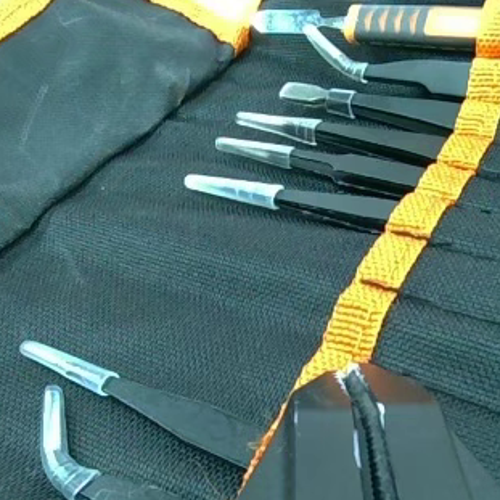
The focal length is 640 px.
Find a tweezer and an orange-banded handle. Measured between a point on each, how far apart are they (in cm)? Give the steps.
Tweezer: pixel (386, 177), depth: about 14.9 cm
Orange-banded handle: pixel (393, 24), depth: about 17.5 cm
Offset in the image plane: about 4.9 cm
Depth offset = 17.5 - 14.9 = 2.6 cm
Straight-line distance = sqrt(offset in the image plane^2 + depth offset^2) = sqrt(4.9^2 + 2.6^2) = 5.5 cm
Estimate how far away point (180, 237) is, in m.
0.144
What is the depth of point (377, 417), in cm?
7.7
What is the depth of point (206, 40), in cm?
19.9
